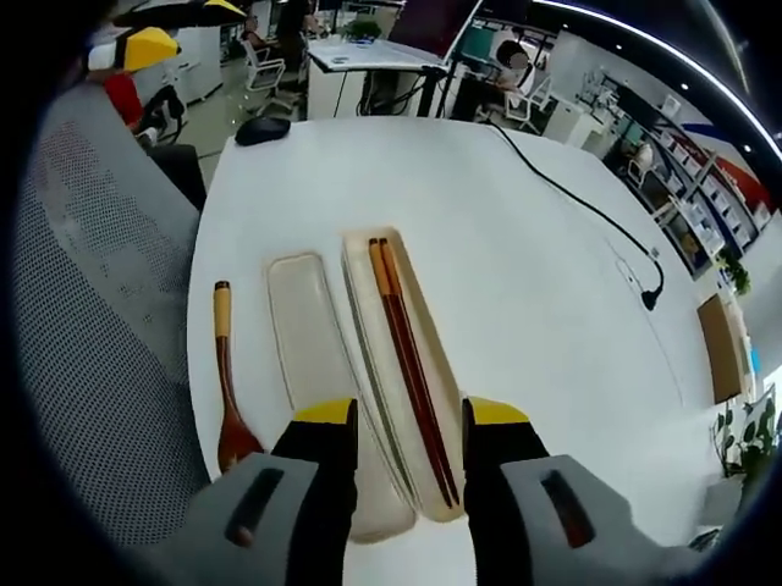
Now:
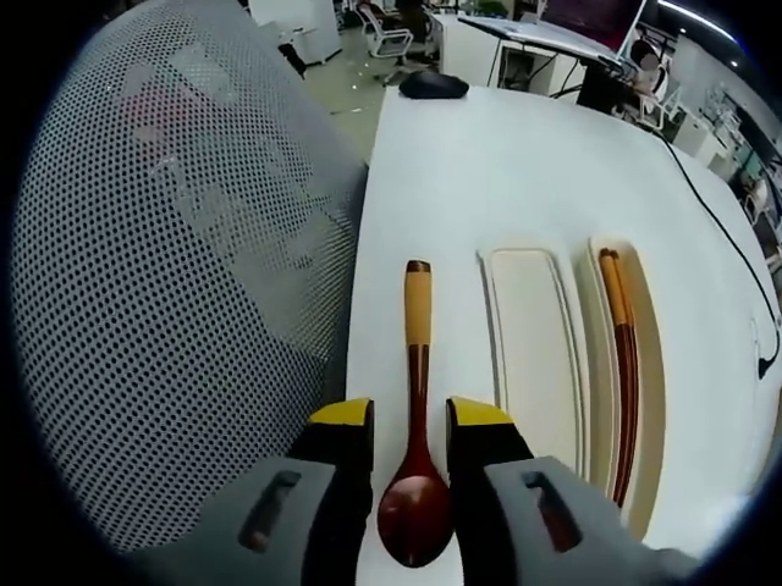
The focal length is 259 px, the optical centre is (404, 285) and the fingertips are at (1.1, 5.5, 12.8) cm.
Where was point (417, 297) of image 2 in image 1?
[221, 306]
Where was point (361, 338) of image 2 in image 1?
[191, 341]
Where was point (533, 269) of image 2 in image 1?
[302, 269]
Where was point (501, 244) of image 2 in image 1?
[277, 256]
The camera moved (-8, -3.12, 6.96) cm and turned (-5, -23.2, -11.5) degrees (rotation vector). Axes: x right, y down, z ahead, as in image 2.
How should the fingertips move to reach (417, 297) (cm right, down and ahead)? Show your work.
Match in image 1: (221, 306)
Lens distortion: too large to triangulate
Depth: about 15.4 cm
Right of the camera = (x - centre x) * depth / focal length = (417 - 404) * 15.4 / 259 = 0.8 cm
Down from the camera = (y - centre y) * depth / focal length = (297 - 285) * 15.4 / 259 = 0.7 cm
Offset = (right, down, depth) - fingertips = (0.8, 0.7, 15.4) - (1.1, 5.5, 12.8) = (-0.3, -4.8, 2.6) cm
Between the fingers? no
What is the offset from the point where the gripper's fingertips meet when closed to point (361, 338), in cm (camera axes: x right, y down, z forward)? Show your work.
Match in image 1: (191, 341)
Lens distortion: large, but it has little effect on this depth
With the camera's turn undone = (191, 341) rotated by (5, 23.2, 11.5) degrees = (326, 284)
Parallax in y = 284 - 338 = -54 px
Pixels from centre = 284 - 285 = -1 px
Depth = (focal length * move down - pixels from centre * move ahead) / parallax = (259 * (-3.12) - (-1) * 6.96) / (-54) = (-808.08 - (-6.96)) / (-54) = -801.12 / (-54) = 14.8 cm
Right of the camera = (x - centre x) * depth / focal length = (361 - 404) * 14.8 / 259 = -2.5 cm
Down from the camera = (y - centre y) * depth / focal length = (338 - 285) * 14.8 / 259 = 3.0 cm
Offset = (right, down, depth) - fingertips = (-2.5, 3.0, 14.8) - (1.1, 5.5, 12.8) = (-3.6, -2.5, 2.0) cm
Between the fingers? no
